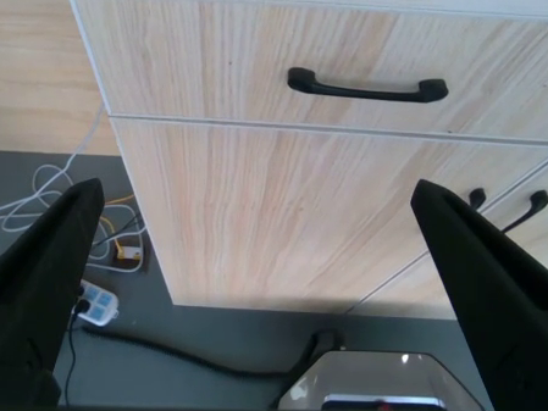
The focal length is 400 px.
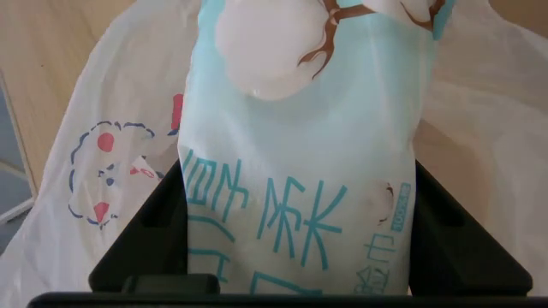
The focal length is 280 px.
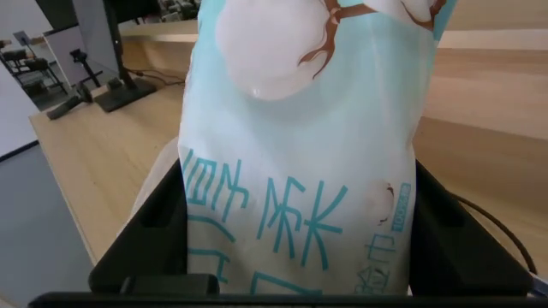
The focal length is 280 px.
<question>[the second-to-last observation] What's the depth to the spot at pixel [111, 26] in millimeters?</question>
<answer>Around 295 mm.</answer>
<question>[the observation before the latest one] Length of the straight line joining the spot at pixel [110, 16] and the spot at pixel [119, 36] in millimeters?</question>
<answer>Estimated: 71 mm.</answer>
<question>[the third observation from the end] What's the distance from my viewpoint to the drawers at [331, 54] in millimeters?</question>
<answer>About 305 mm.</answer>
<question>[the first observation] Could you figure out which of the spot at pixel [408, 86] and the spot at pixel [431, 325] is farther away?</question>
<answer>The spot at pixel [431, 325].</answer>
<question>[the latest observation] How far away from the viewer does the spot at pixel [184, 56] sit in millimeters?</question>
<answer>Around 968 mm.</answer>
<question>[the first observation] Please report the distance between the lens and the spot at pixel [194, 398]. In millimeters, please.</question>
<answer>Somewhere near 917 mm.</answer>
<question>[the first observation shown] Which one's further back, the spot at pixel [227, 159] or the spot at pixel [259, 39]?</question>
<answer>The spot at pixel [227, 159] is further away.</answer>
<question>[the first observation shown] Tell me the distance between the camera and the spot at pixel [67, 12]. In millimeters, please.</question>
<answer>Its depth is about 757 mm.</answer>
